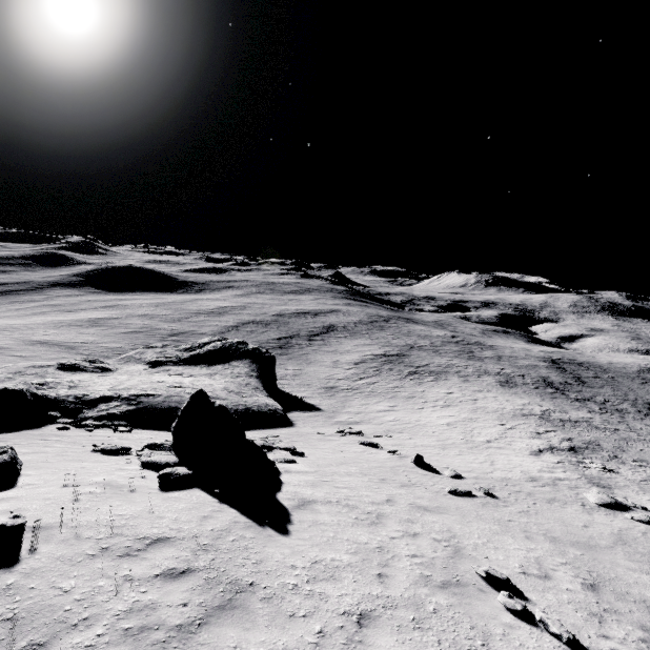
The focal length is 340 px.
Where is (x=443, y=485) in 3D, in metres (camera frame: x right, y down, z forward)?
(4.87, 6.64, 13.89)

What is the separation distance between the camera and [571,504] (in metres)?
13.7

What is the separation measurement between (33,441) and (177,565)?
12.7 meters

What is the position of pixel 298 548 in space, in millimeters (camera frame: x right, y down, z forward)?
(-584, 4893, 7326)

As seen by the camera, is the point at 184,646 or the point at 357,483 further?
the point at 357,483

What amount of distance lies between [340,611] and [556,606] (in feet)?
16.1

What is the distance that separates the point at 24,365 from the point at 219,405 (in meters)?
30.3

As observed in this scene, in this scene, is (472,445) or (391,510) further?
(472,445)

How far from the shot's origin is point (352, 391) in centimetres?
4013

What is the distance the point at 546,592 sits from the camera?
7.48 m

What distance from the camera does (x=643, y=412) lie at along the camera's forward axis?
41584 millimetres

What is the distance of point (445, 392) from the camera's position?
131ft

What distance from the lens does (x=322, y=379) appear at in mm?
45685

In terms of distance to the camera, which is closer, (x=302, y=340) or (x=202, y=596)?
(x=202, y=596)

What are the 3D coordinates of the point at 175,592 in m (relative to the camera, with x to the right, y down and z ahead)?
(-2.40, 4.31, 5.37)

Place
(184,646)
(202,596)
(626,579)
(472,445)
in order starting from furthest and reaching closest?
(472,445), (626,579), (202,596), (184,646)

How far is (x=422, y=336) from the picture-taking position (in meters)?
74.0

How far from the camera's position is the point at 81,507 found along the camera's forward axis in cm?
744

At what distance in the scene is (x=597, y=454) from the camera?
23.5m

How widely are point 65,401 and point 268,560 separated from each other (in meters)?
21.0

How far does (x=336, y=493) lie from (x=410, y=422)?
18750 millimetres

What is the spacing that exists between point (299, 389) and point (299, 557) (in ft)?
111

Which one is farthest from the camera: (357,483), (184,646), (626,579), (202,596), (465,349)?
(465,349)
